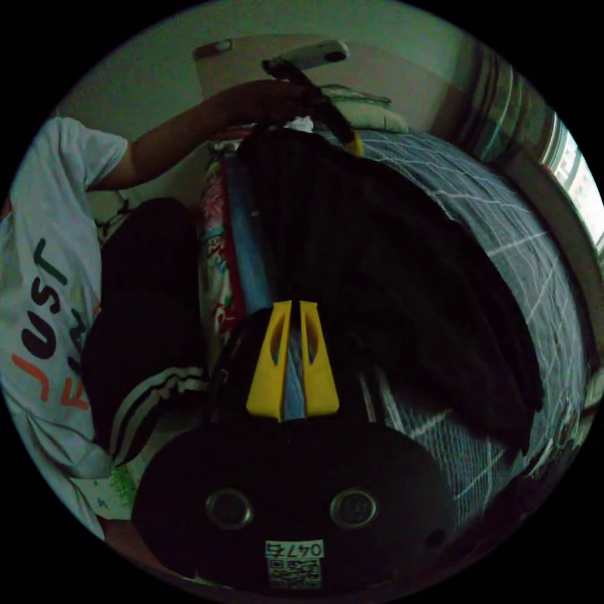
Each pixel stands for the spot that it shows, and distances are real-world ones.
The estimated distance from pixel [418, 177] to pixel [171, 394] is 80 centimetres.
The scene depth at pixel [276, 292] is 26 centimetres.
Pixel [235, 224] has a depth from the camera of 31 centimetres.
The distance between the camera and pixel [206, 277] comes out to 31 centimetres.
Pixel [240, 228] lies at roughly 31 centimetres from the camera.
